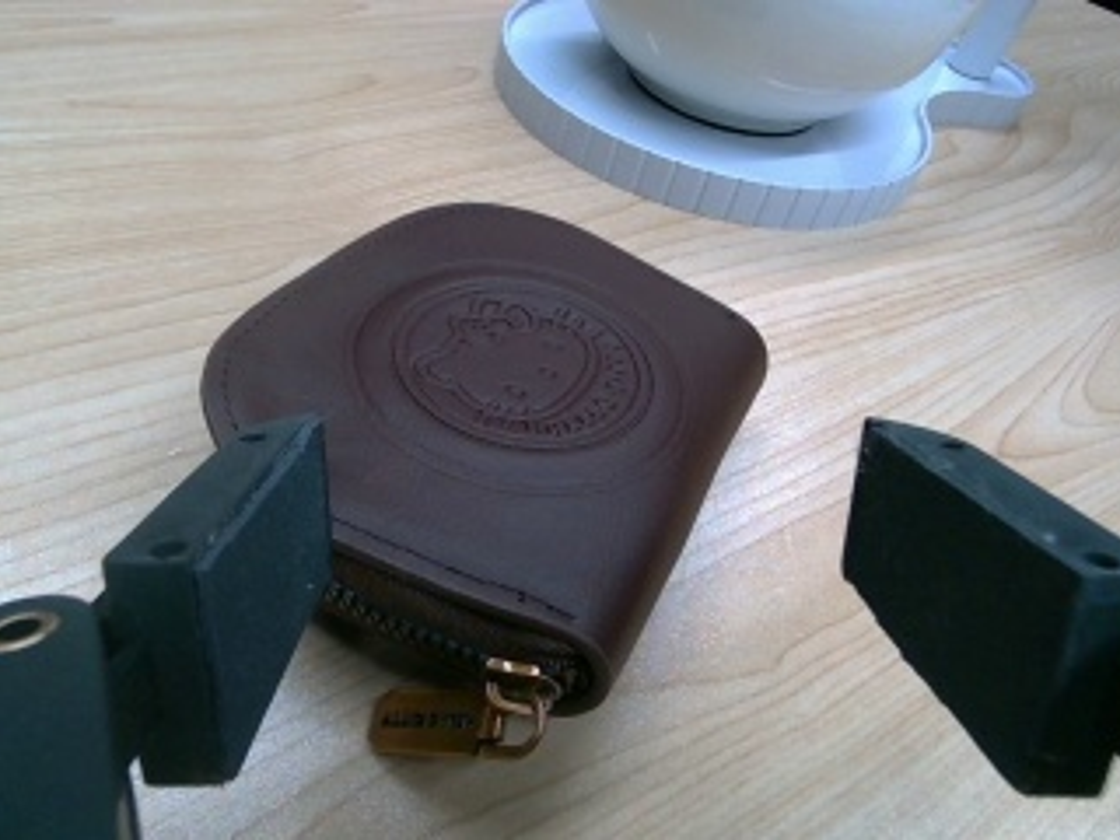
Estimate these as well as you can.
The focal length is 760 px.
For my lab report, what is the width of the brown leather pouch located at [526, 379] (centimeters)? 8.7
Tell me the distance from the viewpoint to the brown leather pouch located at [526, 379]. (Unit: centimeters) 13.9
